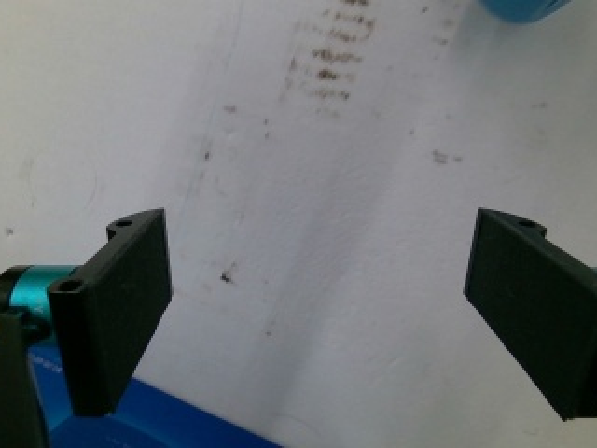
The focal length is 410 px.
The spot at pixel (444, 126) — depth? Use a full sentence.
The distance between the lens and the spot at pixel (444, 126) is 23.2 cm.
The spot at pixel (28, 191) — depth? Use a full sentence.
The distance between the lens and the spot at pixel (28, 191) is 26.4 cm.
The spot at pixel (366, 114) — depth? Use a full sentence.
The distance between the lens and the spot at pixel (366, 114) is 23.6 cm.
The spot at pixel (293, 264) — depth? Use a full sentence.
The distance between the lens and the spot at pixel (293, 264) is 24.6 cm.
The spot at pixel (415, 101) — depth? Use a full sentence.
The distance between the lens and the spot at pixel (415, 101) is 23.3 cm.
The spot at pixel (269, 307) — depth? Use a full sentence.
The distance between the lens and the spot at pixel (269, 307) is 24.9 cm.
